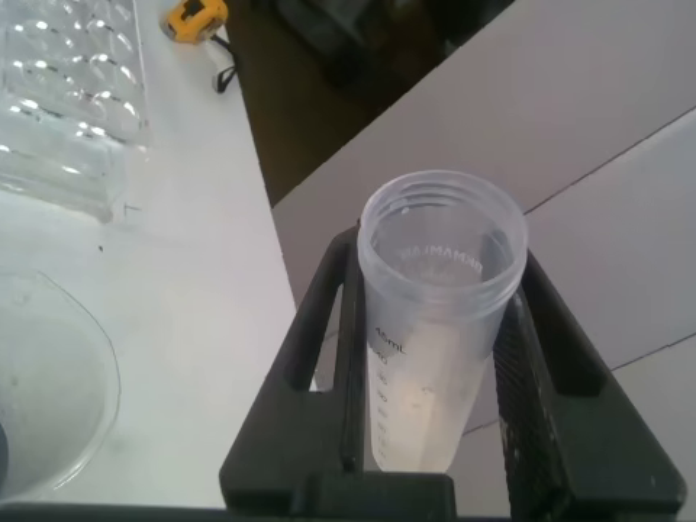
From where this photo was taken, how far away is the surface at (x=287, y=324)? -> It's roughly 0.415 metres from the lens.
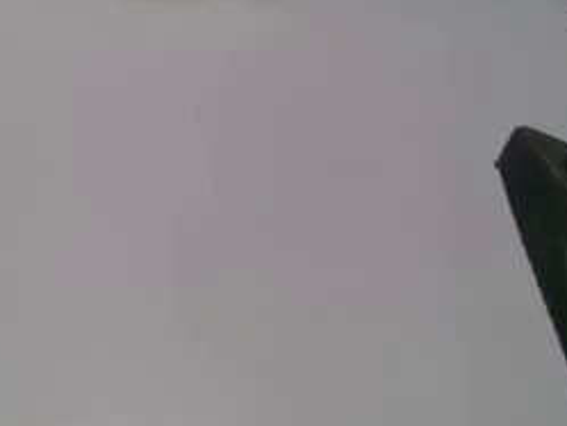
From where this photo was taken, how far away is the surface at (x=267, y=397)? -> It's roughly 0.256 metres from the lens.
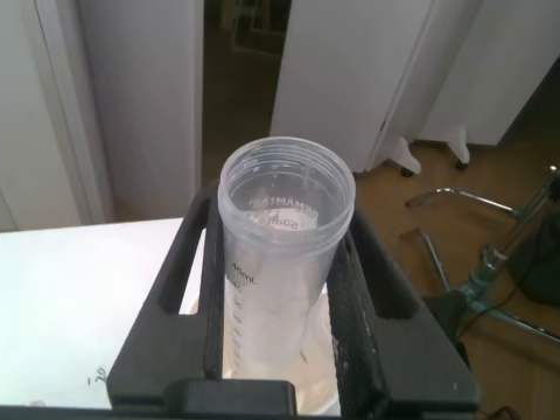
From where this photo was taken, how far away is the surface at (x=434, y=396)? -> It's roughly 0.067 metres from the lens.
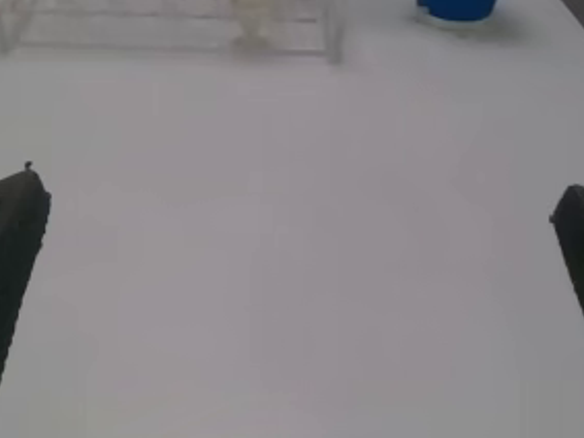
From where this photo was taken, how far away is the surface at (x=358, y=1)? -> It's roughly 0.547 metres from the lens.
